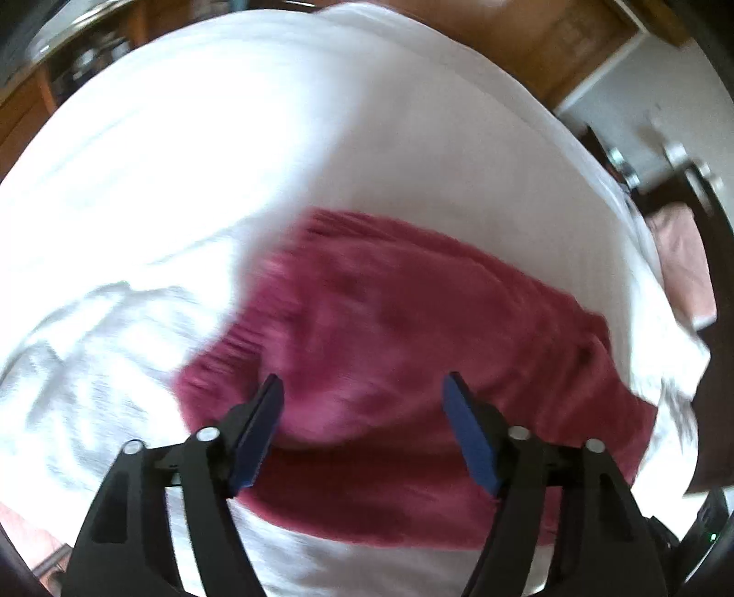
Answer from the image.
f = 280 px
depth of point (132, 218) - 19.0 cm
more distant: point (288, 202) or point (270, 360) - Point (288, 202)
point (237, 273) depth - 20.9 cm
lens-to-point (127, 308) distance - 18.6 cm
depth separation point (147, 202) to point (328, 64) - 5.5 cm
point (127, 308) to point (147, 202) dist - 9.8 cm
